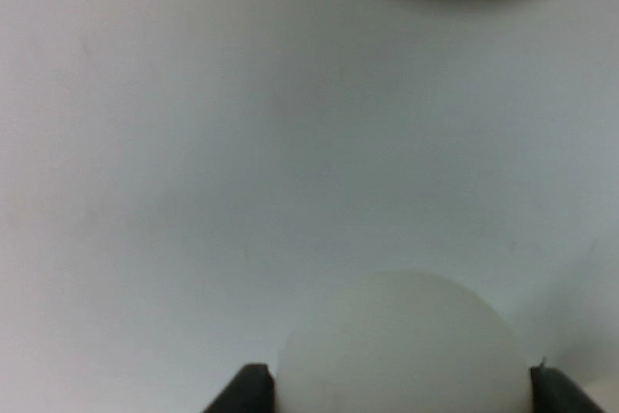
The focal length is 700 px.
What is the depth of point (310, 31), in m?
0.18
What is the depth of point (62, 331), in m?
0.18
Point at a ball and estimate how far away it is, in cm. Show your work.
Position in the image: (403, 404)
Edges: (276, 394), (531, 394)
Span in pixels = 531 − 276 = 255 px
Real span ≈ 3.8 cm
Depth = focal length × real span ÷ span in pixels = 700 × 3.8 ÷ 255 = 10.4 cm
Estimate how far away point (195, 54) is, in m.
0.18
